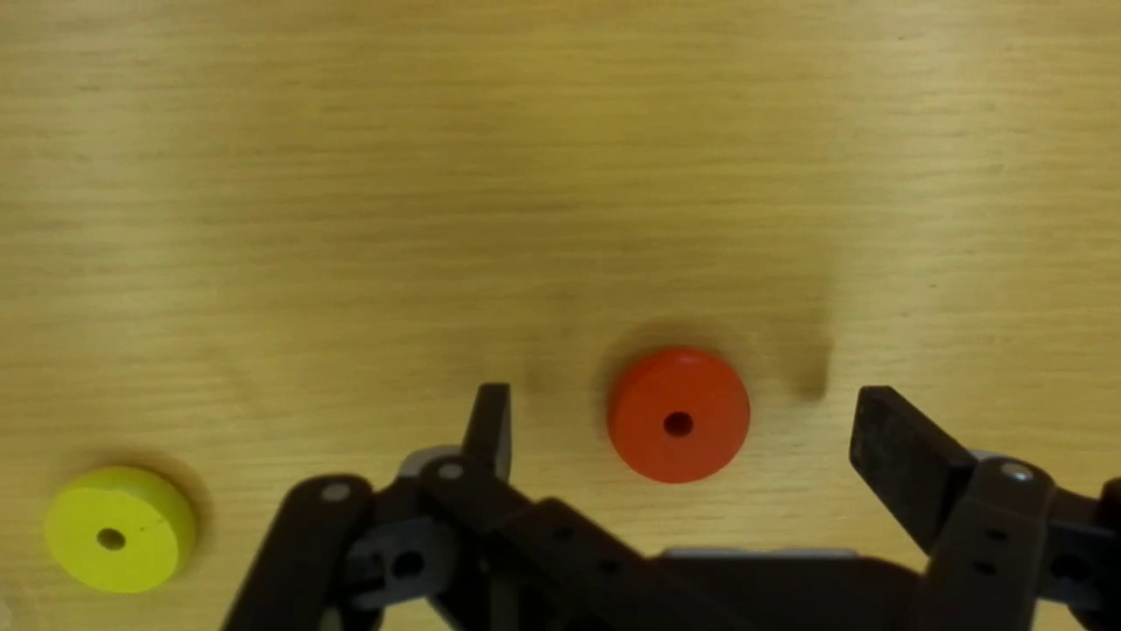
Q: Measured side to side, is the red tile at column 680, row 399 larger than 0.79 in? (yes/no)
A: Yes
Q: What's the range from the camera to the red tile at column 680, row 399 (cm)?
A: The depth is 16.5 cm.
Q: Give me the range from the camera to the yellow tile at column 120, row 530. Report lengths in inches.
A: Around 6.9 in.
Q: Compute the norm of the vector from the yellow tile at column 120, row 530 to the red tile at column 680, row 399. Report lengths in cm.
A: The distance is about 15.5 cm.
